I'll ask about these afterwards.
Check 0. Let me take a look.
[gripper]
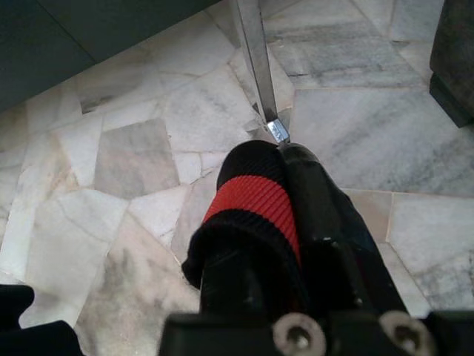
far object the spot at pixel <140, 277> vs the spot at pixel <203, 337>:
the spot at pixel <140, 277>
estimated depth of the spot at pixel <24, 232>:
94.4 cm
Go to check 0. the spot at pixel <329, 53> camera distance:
88.2 cm
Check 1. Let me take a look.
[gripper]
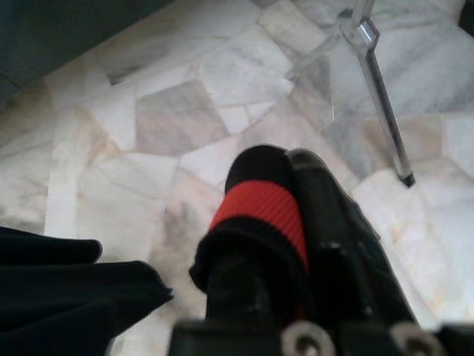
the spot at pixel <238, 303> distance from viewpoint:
6.9 cm
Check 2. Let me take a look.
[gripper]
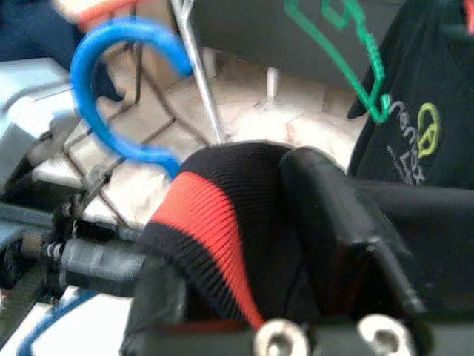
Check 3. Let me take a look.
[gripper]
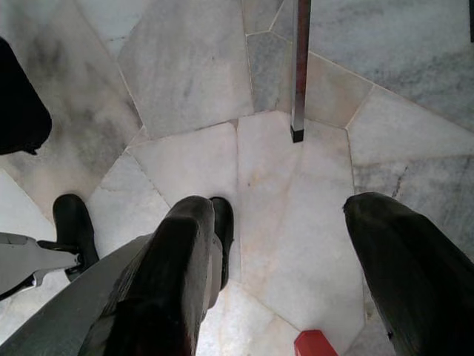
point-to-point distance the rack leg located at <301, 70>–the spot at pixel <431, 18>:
38.6 cm
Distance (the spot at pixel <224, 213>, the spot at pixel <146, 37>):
41.7 cm
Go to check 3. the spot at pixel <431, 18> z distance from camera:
64.4 cm
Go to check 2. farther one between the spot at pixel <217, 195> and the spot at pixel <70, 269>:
the spot at pixel <70, 269>
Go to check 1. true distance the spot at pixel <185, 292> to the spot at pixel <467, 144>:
77.6 cm
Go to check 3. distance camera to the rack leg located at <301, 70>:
49.3 cm
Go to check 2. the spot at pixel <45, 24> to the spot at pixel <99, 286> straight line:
53.0 cm
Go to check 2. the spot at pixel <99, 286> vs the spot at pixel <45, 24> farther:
the spot at pixel <45, 24>
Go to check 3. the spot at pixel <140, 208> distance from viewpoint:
65.5 cm
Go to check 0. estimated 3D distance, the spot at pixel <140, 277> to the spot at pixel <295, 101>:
64.5 cm
